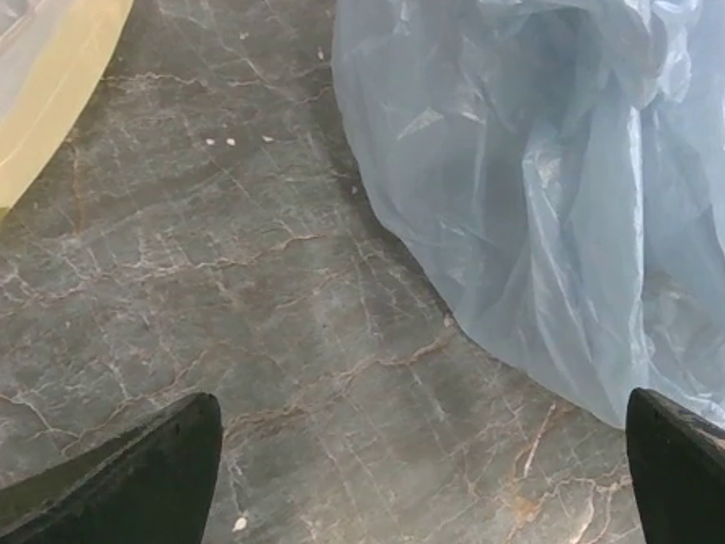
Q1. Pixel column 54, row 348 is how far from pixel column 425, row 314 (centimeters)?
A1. 12.7 cm

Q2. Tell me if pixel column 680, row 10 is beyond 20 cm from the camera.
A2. No

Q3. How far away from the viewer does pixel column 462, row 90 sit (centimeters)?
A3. 19.0 cm

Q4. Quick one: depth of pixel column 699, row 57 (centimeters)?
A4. 17.0 cm

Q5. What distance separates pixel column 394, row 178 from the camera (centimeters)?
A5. 21.6 cm

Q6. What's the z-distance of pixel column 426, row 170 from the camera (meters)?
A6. 0.209 m

